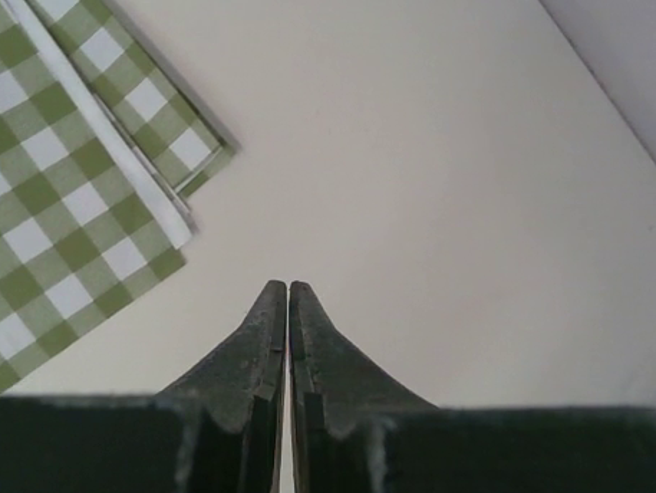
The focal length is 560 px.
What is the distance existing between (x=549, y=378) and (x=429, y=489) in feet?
1.811

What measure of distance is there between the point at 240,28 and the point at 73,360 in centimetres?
29.1

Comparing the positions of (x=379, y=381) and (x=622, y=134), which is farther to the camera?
(x=622, y=134)

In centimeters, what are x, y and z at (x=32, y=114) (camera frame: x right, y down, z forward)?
(-21.9, -9.8, 39.7)

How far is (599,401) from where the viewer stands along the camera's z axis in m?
0.552

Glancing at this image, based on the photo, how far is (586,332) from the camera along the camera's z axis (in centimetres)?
55.1

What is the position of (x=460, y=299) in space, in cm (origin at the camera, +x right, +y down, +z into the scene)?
(11.6, 4.7, 50.8)

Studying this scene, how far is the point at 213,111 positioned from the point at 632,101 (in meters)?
0.420

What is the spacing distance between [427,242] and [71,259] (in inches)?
11.54

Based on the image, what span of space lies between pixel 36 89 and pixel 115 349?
0.202m

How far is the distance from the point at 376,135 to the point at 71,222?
25.9 centimetres

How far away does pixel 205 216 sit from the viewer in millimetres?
438

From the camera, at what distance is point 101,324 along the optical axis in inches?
16.13

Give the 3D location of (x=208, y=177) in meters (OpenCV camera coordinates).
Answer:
(-0.095, -0.055, 0.439)

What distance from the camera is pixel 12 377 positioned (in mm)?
388

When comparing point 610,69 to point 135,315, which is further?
point 610,69

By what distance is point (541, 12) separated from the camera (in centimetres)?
55.1

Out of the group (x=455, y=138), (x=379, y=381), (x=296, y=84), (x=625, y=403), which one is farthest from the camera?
(x=625, y=403)

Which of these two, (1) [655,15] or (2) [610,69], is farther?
(2) [610,69]

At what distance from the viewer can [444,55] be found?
514mm

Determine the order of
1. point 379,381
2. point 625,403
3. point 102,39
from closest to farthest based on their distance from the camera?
point 379,381, point 102,39, point 625,403

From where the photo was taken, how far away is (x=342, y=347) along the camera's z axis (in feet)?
0.324

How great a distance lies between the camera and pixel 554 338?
53.9 centimetres
